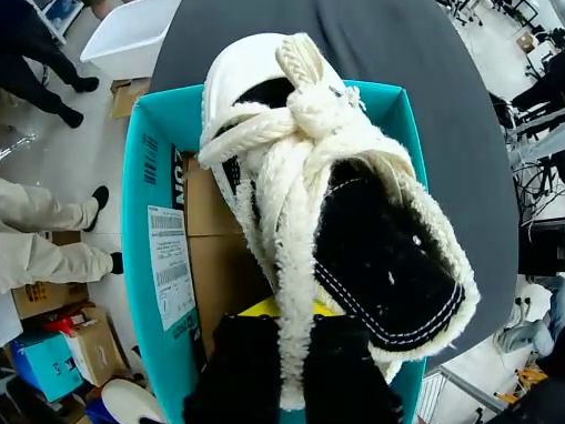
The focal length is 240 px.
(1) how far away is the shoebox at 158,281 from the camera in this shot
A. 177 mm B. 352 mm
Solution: A
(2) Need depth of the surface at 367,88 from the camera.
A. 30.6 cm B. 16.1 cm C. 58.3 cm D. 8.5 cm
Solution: B
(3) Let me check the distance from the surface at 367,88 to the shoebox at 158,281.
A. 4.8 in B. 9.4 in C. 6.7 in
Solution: B
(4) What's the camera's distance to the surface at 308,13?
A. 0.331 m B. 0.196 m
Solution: A
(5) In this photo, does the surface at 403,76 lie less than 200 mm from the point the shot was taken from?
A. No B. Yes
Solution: A
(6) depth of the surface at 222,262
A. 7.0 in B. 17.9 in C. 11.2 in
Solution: C
